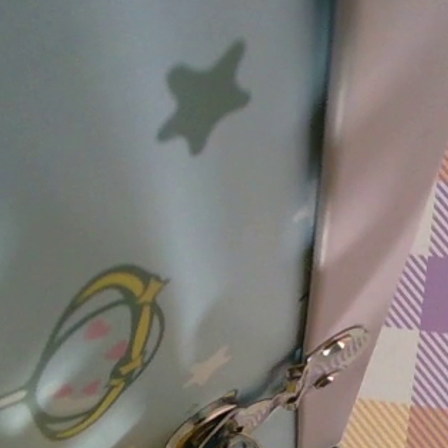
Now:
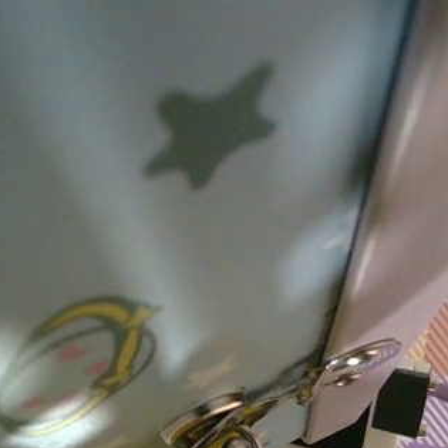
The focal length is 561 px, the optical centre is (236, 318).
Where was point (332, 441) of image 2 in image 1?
out of view
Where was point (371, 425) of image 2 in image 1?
out of view
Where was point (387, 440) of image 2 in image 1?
out of view
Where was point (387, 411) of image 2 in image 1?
out of view
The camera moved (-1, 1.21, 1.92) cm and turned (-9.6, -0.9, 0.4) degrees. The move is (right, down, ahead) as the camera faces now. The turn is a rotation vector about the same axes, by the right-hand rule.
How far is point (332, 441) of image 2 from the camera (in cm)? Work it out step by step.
Match in image 1: out of view, so can't triangulate
Estimated depth ≈ 19.6 cm
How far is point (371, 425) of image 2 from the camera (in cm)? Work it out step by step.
Match in image 1: out of view, so can't triangulate
Estimated depth ≈ 19.8 cm
